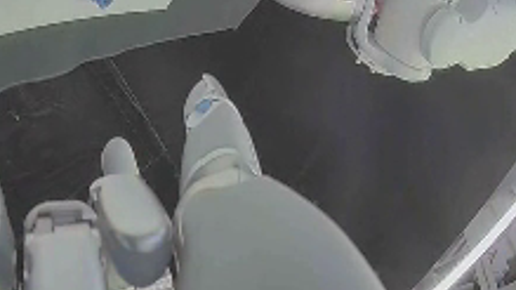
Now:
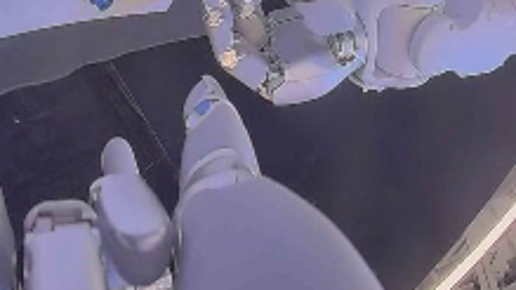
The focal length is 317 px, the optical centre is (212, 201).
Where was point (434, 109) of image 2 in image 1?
[434, 108]
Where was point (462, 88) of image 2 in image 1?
[466, 83]
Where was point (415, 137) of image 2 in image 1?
[415, 136]
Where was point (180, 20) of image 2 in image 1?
[180, 17]
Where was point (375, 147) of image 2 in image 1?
[375, 145]
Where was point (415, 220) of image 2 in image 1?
[415, 218]
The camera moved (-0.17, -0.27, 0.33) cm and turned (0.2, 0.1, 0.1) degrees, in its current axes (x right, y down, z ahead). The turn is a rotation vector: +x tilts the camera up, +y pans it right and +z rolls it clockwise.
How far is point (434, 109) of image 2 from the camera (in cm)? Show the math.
Same point in image 1: (434, 108)
Lens distortion: too large to triangulate
Depth by eye ≈ 85.2 cm
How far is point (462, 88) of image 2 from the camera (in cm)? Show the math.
Same point in image 1: (466, 83)
Lens distortion: too large to triangulate
Depth by eye ≈ 79.5 cm
